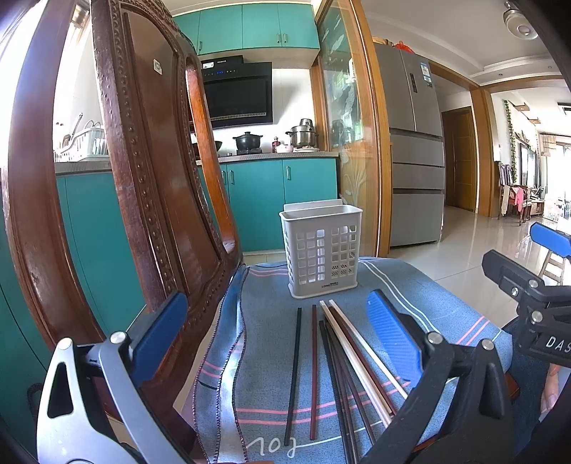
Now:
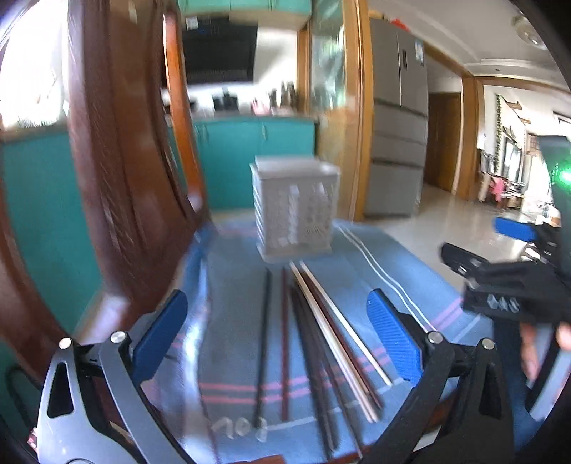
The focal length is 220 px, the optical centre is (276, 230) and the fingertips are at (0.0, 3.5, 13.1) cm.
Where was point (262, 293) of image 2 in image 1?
[293, 329]
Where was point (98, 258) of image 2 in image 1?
[147, 299]
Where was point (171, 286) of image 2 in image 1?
[212, 326]
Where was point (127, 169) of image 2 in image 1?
[168, 215]
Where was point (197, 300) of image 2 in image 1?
[233, 336]
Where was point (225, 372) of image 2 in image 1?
[259, 399]
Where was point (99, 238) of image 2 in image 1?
[147, 281]
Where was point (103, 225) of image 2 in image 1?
[150, 269]
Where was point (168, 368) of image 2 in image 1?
[206, 396]
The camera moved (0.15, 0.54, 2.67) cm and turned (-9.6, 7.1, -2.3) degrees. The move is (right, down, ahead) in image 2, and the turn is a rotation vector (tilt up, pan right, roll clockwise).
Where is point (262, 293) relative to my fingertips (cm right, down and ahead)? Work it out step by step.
Same point in image 1: (293, 329)
Lens distortion: small
Corrected for the turn = (293, 329) rotated by (9.6, -7.1, 2.3) degrees = (262, 287)
Disparity in y = 287 − 293 = -6 px, too small to triangulate
Depth ≈ 30.5 cm
Right of the camera ≈ -2.0 cm
Down from the camera ≈ 9.0 cm
From the fingertips = (right, down, depth) − fingertips = (-2.0, 9.0, 30.5) − (0.0, 3.5, 13.1) = (-2.0, 5.5, 17.4) cm
If I closed now, would that point be between the fingertips? no
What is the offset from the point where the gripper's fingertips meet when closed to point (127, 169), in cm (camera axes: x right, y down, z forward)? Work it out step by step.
Same point in image 1: (168, 215)
Lens distortion: too large to triangulate
Depth ≈ 16.9 cm
Right of the camera ≈ -14.1 cm
Down from the camera ≈ -5.8 cm
From the fingertips = (right, down, depth) − fingertips = (-14.1, -5.8, 16.9) − (0.0, 3.5, 13.1) = (-14.1, -9.3, 3.8) cm
If I closed now, would that point be between the fingertips? no
